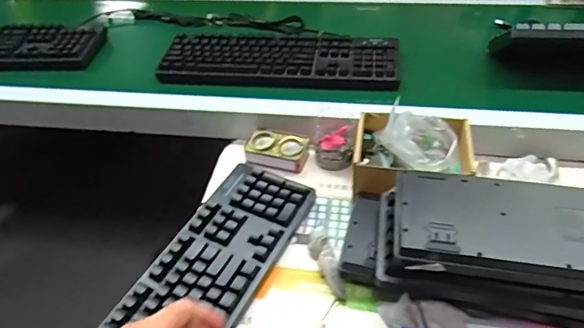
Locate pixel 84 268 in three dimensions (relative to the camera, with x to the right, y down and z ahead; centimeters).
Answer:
(-78.5, 39.4, 173.6)

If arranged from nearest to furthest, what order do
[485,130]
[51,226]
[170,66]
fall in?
[485,130] < [170,66] < [51,226]

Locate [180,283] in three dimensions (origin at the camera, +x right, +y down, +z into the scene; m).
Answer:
(-0.134, 0.144, 0.555)

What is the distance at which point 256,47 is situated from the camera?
873mm

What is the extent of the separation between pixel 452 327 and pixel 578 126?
0.407 meters

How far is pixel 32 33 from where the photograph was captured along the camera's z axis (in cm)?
97.2

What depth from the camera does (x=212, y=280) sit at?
561mm

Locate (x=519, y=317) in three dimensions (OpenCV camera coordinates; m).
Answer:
(0.261, 0.176, 0.525)

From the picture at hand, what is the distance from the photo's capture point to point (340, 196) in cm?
69.2

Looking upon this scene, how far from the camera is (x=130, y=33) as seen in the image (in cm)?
103.1

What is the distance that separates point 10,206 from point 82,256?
0.307 m

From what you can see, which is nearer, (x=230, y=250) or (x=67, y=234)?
(x=230, y=250)

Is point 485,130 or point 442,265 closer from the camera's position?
point 442,265

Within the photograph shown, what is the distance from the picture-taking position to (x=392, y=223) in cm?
53.7

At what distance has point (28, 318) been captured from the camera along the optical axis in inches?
65.38

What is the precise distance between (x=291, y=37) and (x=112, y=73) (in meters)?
0.438

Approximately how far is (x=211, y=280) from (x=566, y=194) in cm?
43.5

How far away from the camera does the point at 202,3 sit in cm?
120.1

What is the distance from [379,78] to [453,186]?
12.14 inches

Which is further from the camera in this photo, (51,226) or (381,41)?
(51,226)

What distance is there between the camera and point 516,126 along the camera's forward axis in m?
0.699

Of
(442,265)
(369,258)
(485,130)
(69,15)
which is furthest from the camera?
(69,15)

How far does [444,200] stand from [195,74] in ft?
1.710
